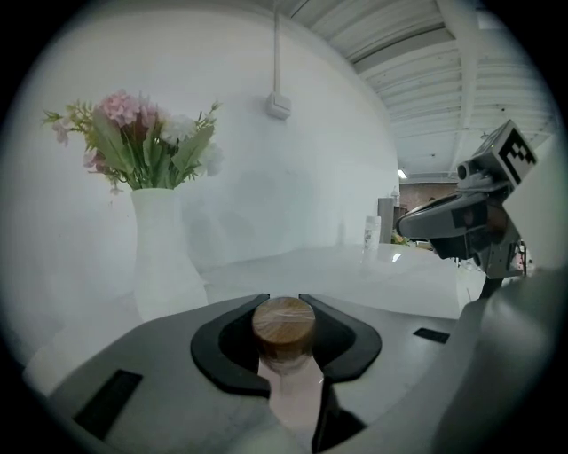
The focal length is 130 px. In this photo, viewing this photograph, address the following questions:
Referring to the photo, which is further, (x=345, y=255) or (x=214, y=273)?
(x=345, y=255)

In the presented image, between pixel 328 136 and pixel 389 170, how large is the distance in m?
1.191

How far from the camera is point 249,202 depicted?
0.427 m

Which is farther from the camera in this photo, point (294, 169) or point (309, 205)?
point (309, 205)

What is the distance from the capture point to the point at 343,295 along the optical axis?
240 millimetres

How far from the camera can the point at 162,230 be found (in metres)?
0.128

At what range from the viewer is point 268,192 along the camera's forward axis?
1.514 ft

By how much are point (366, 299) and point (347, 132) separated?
3.082ft

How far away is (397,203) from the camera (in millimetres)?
1167

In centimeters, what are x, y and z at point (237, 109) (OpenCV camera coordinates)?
(-16.3, -40.4, 35.6)

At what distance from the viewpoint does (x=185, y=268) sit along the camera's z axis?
0.156 m

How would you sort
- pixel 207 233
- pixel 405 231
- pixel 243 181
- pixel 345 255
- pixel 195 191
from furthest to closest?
pixel 345 255 > pixel 243 181 > pixel 207 233 > pixel 195 191 > pixel 405 231

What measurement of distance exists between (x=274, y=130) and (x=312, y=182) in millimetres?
267

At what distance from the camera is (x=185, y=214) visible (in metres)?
0.321

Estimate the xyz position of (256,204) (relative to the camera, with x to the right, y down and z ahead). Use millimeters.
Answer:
(-95, -77, 441)

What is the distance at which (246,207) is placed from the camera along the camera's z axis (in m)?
0.422
